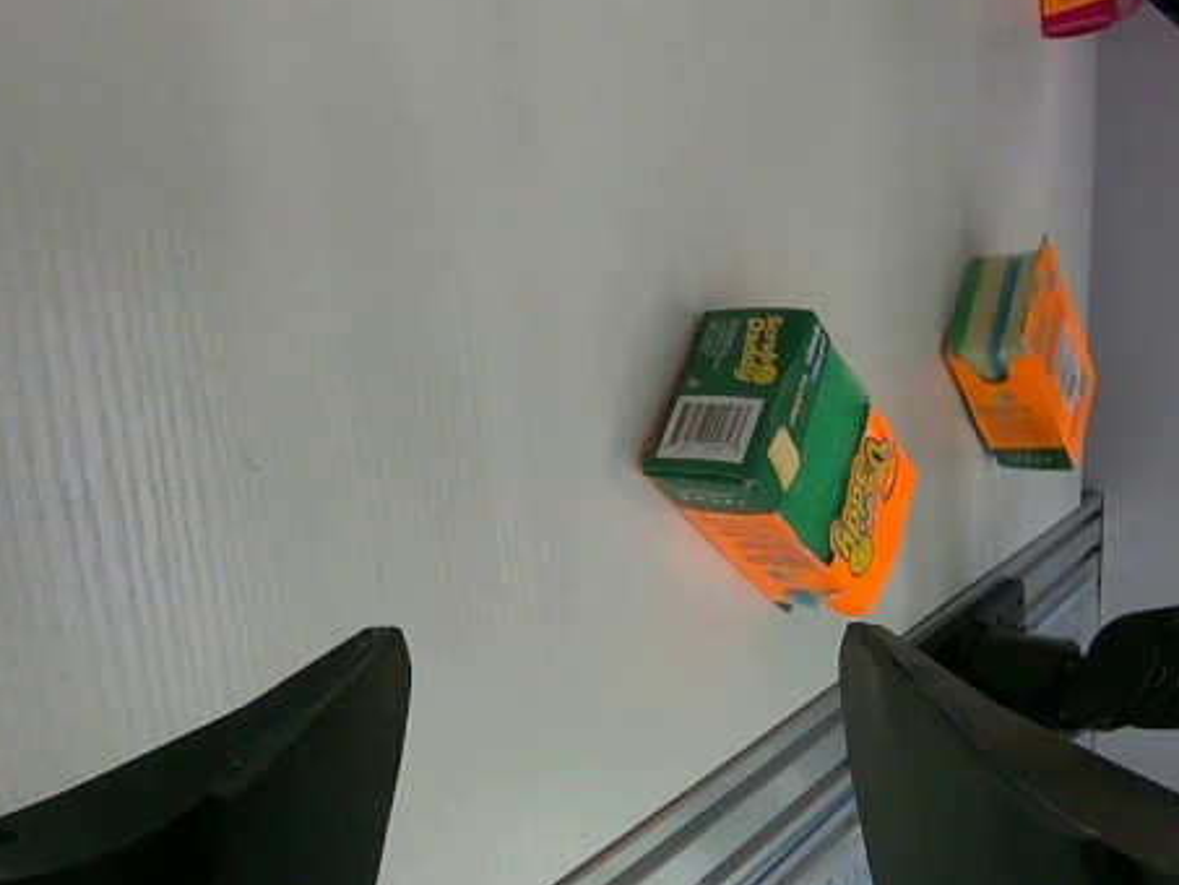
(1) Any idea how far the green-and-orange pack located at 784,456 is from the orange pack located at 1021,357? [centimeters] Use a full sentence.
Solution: The straight-line distance between the green-and-orange pack located at 784,456 and the orange pack located at 1021,357 is 24.9 cm.
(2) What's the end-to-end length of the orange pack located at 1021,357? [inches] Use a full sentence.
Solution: Measured along its longest side, the orange pack located at 1021,357 is about 5.3 in.
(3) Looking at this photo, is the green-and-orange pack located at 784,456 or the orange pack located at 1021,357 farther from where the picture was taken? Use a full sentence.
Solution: Comparing how far the green-and-orange pack located at 784,456 and the orange pack located at 1021,357 are from the camera, the farther is the orange pack.
